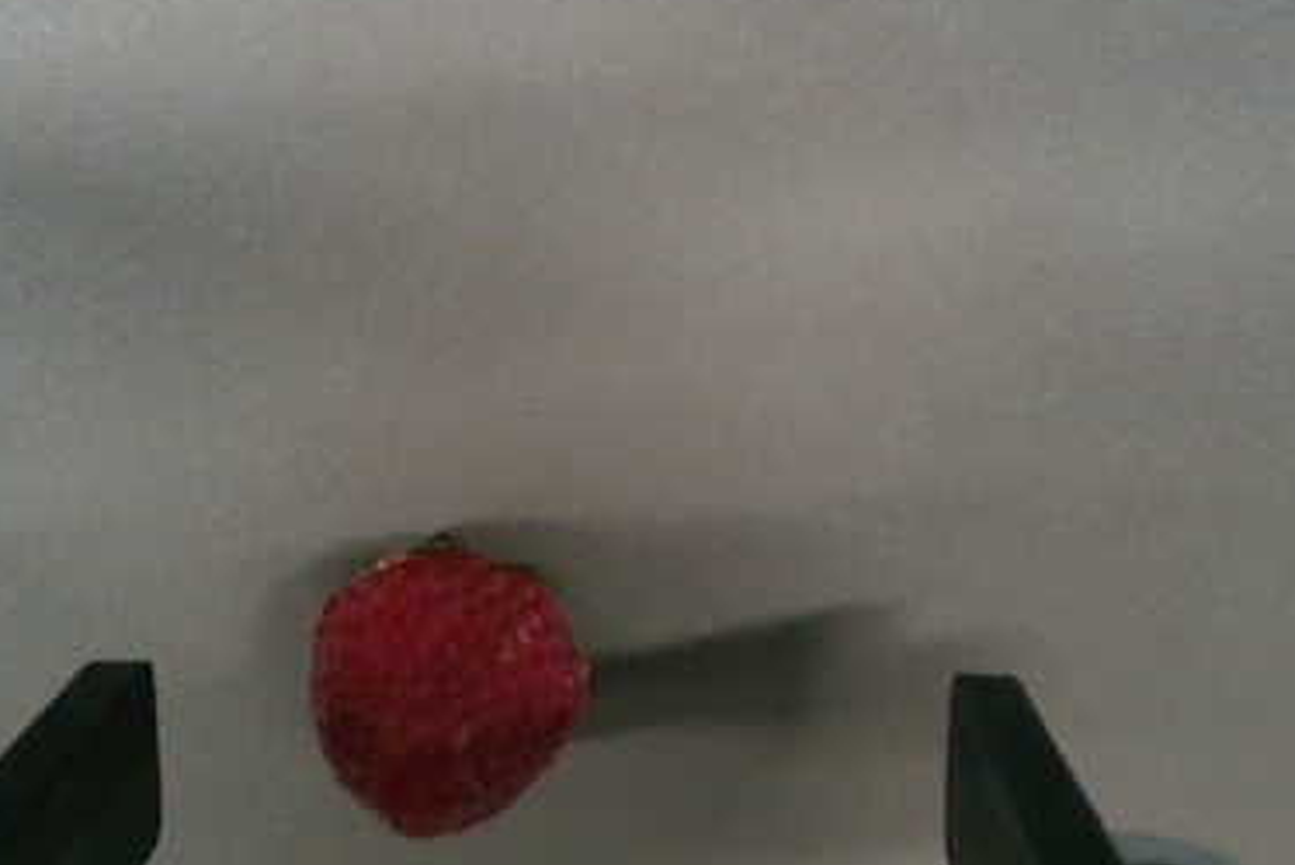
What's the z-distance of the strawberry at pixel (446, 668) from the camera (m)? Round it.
0.15 m or so.
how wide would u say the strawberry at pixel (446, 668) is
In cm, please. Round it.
Something like 3 cm.
